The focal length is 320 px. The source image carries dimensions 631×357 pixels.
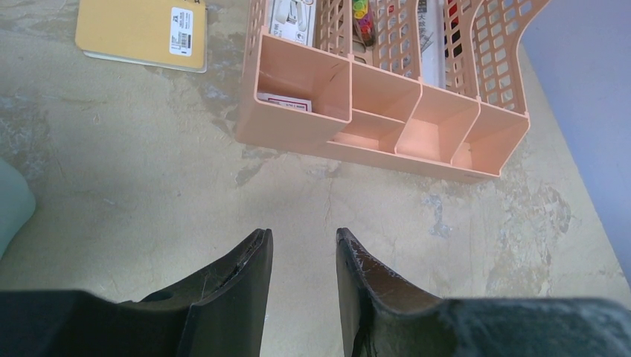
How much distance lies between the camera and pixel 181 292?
2.94 inches

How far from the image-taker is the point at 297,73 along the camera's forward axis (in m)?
0.307

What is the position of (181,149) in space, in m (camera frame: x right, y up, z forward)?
(-0.129, 0.030, 0.295)

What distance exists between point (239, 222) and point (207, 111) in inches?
4.47

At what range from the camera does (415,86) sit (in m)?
0.319

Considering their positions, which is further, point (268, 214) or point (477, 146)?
point (477, 146)

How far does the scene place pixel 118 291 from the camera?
25.0cm

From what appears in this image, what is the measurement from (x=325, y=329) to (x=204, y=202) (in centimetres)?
16.8

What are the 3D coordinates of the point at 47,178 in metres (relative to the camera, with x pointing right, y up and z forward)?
(-0.215, 0.002, 0.248)

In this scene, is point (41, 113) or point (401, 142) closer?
point (41, 113)

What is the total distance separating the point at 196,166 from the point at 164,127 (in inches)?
1.83

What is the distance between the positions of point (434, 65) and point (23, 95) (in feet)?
1.351

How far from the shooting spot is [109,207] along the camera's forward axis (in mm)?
261

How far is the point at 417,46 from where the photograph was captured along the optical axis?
1.079 feet

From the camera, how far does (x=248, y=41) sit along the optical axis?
33.0cm

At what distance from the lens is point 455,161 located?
43.3 centimetres

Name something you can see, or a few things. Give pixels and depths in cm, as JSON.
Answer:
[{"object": "orange notepad", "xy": [141, 30], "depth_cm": 29.7}]

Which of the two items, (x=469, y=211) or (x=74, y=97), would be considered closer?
(x=74, y=97)
